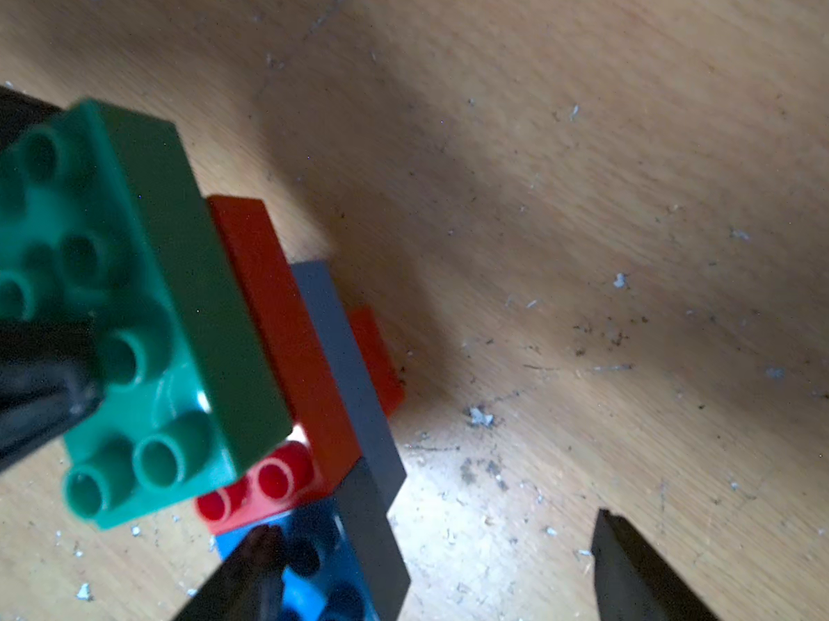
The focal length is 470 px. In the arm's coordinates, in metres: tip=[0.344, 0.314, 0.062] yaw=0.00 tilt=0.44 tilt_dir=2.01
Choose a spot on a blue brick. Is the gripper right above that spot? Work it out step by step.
Blue brick: at (347, 580)
Going straight down, the gripper lands at: (459, 442)
Gap right in the image ≈ -0.016 m
Gap up in the image ≈ -0.005 m
Image right, in the arm's axes = (cos(yaw), sin(yaw)) = (cos(0.00), sin(0.00)) = (1.000, 0.000)
Image up, in the arm's axes = (-sin(yaw), cos(yaw)) = (0.000, 1.000)
Move = gap right × image right + gap up × image up = -0.016 × (1.000, 0.000) + (-0.005) × (0.000, 1.000) = (-0.016, -0.005) m
New position = tip + move = (0.344, 0.314) + (-0.016, -0.005) = (0.328, 0.309) m
Length of the move = √((-0.016)² + (-0.005)²) = 0.017 m
Lined up (within 0.02 m)? 0.017 < 0.02, so yes
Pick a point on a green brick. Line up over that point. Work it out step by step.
Green brick: at (87, 212)
Going straight down, the gripper lands at: (459, 442)
Gap right in the image ≈ -0.051 m
Gap up in the image ≈ 0.062 m
Image right, in the arm's axes = (cos(yaw), sin(yaw)) = (cos(0.00), sin(0.00)) = (1.000, 0.000)
Image up, in the arm's axes = (-sin(yaw), cos(yaw)) = (0.000, 1.000)
Move = gap right × image right + gap up × image up = -0.051 × (1.000, 0.000) + 0.062 × (0.000, 1.000) = (-0.051, 0.062) m
New position = tip + move = (0.344, 0.314) + (-0.051, 0.062) = (0.293, 0.376) m
Length of the move = √((-0.051)² + 0.062²) = 0.080 m
Lined up before moving (within 0.02 m)? 0.080 ≥ 0.02, so no
